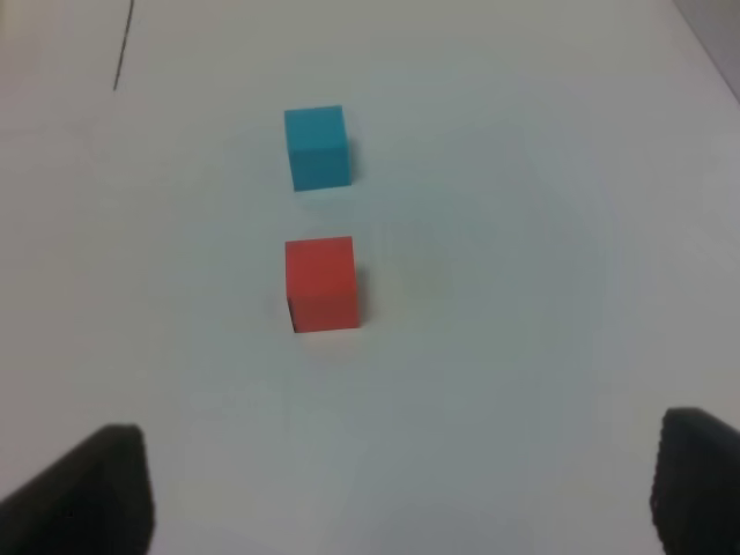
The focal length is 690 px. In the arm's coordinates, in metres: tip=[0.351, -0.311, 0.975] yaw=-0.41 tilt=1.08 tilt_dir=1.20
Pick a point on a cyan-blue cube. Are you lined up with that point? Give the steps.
Cyan-blue cube: at (317, 146)
Where the gripper would land if lowered vertically: below the picture
Error right in the picture ≈ -0.049 m
Error up in the picture ≈ 0.308 m
Picture right, in the arm's axes = (cos(yaw), sin(yaw)) = (cos(-0.41), sin(-0.41)) = (0.917, -0.399)
Picture up, in the arm's axes = (-sin(yaw), cos(yaw)) = (0.399, 0.917)
Move = error right × picture right + error up × picture up = -0.049 × (0.917, -0.399) + 0.308 × (0.399, 0.917) = (0.078, 0.302) m
Target = tip + move = (0.351, -0.311) + (0.078, 0.302) = (0.429, -0.009) m
Length of the move = √(0.078² + 0.302²) = 0.312 m
Lined up (within 0.02 m)? 0.312 ≥ 0.02, so no
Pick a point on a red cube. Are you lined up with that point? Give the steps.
Red cube: at (320, 283)
Where the gripper would land if lowered vertically: below the picture
Error right in the picture ≈ -0.043 m
Error up in the picture ≈ 0.193 m
Picture right, in the arm's axes = (cos(yaw), sin(yaw)) = (cos(-0.41), sin(-0.41)) = (0.917, -0.399)
Picture up, in the arm's axes = (-sin(yaw), cos(yaw)) = (0.399, 0.917)
Move = error right × picture right + error up × picture up = -0.043 × (0.917, -0.399) + 0.193 × (0.399, 0.917) = (0.038, 0.194) m
Target = tip + move = (0.351, -0.311) + (0.038, 0.194) = (0.389, -0.117) m
Length of the move = √(0.038² + 0.194²) = 0.198 m
Lined up (within 0.02 m)? 0.198 ≥ 0.02, so no
